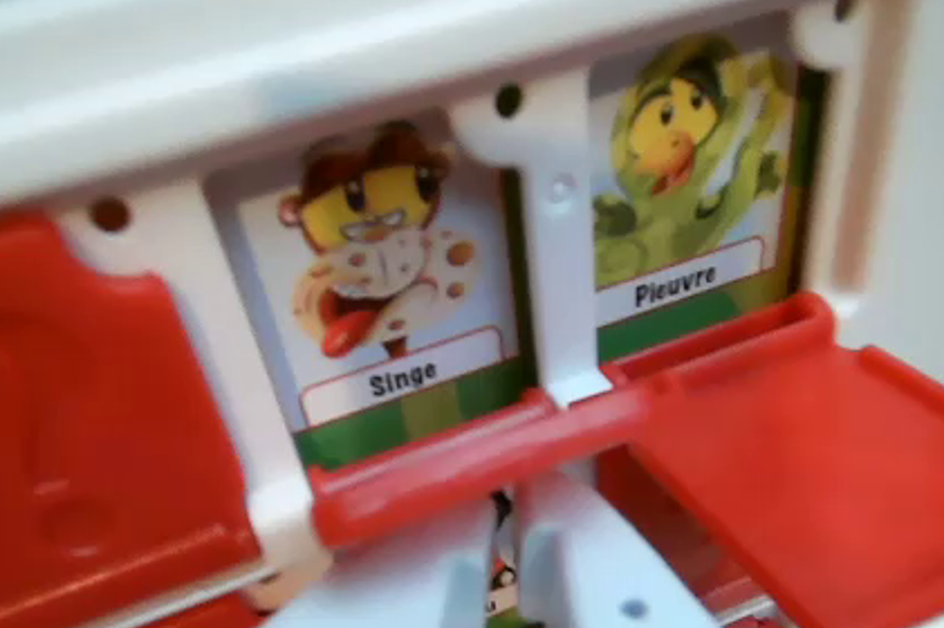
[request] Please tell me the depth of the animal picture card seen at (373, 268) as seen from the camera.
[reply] 0.069 m
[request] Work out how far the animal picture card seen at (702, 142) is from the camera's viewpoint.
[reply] 0.073 m
